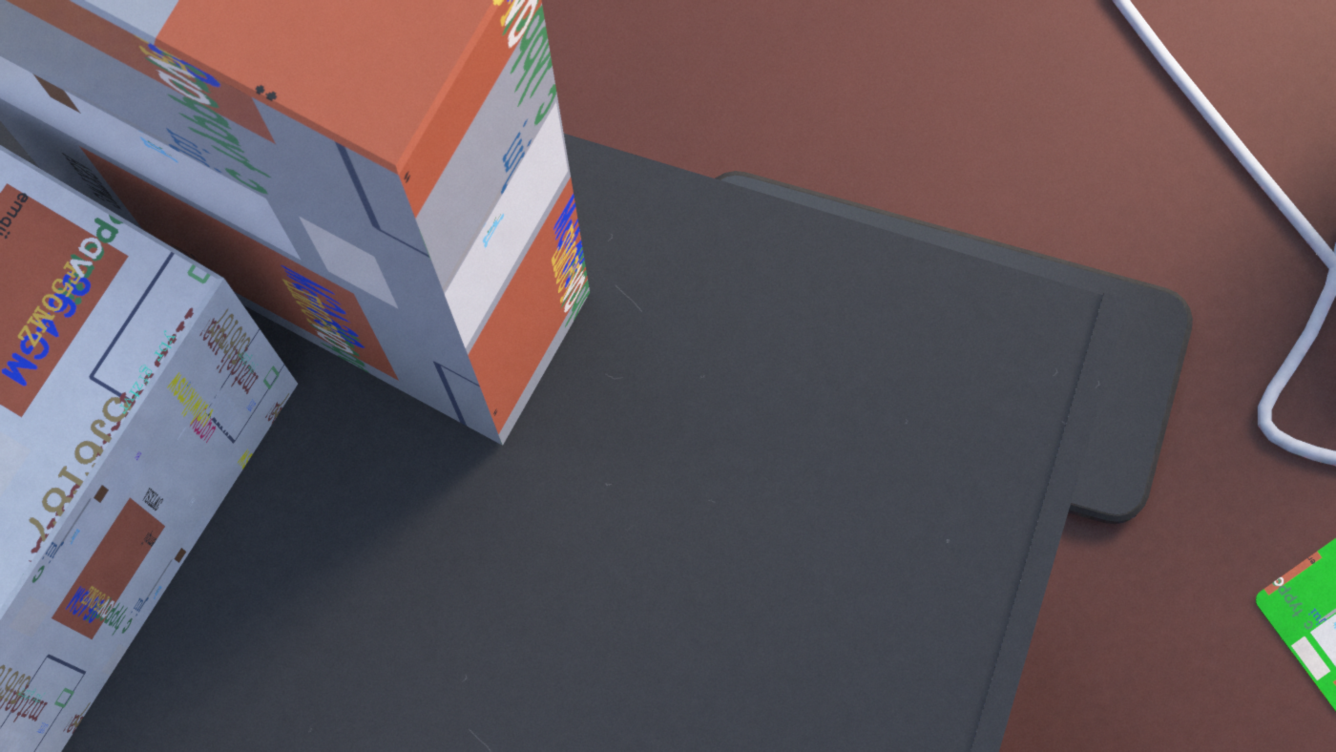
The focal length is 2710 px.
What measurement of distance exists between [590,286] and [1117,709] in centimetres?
35.9

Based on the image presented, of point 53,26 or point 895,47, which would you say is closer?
point 53,26

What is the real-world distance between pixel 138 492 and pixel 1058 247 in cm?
45.7

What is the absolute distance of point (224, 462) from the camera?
0.518m

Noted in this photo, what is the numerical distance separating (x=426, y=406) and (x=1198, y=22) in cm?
43.3

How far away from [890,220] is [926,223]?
0.011m

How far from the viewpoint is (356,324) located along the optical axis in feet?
1.599

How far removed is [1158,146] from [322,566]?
1.413 feet

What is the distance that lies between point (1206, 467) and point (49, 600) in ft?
1.582

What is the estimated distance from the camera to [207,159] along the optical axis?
41.1 centimetres

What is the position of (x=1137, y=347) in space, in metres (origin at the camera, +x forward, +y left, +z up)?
(0.857, -0.148, 0.009)

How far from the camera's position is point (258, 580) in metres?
0.530

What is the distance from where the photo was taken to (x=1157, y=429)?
2.793 feet

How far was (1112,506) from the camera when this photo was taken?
84.6 cm

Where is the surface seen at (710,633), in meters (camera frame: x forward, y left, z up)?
(0.527, -0.008, -0.050)

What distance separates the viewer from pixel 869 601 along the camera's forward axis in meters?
0.528

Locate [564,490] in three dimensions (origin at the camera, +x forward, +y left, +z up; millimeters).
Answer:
(533, 20, -22)

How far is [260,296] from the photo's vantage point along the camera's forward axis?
51.7 centimetres

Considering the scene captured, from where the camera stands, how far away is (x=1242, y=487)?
0.856 meters

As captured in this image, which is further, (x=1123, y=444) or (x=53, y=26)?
(x=1123, y=444)

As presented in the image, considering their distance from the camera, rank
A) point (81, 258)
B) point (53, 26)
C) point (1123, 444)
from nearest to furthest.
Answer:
point (53, 26) < point (81, 258) < point (1123, 444)

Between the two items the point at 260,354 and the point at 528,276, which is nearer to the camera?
the point at 528,276

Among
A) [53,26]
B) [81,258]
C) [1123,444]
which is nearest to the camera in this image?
[53,26]
